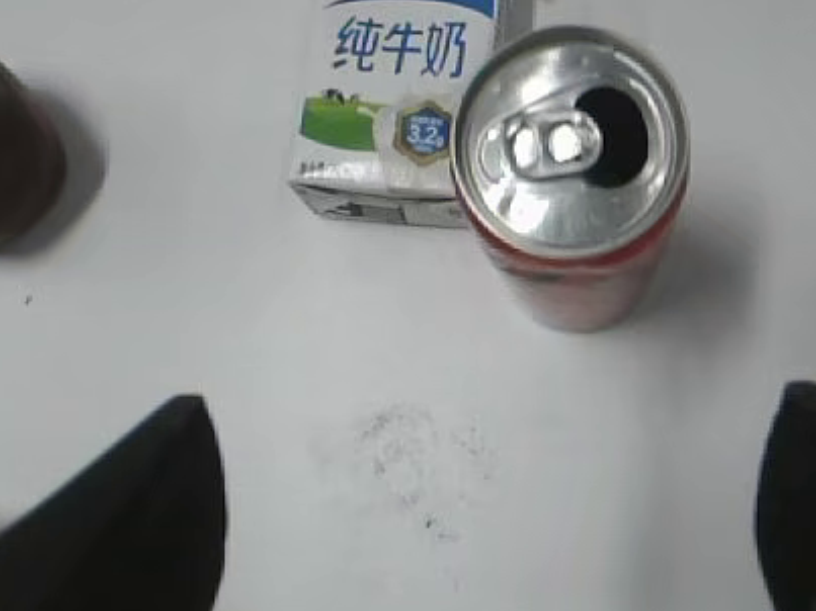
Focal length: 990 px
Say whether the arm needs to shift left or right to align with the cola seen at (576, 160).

right

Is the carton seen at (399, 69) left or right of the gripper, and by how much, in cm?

2.8 centimetres left

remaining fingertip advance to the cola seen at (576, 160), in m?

0.109 metres

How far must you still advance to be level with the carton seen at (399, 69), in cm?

23.2 centimetres

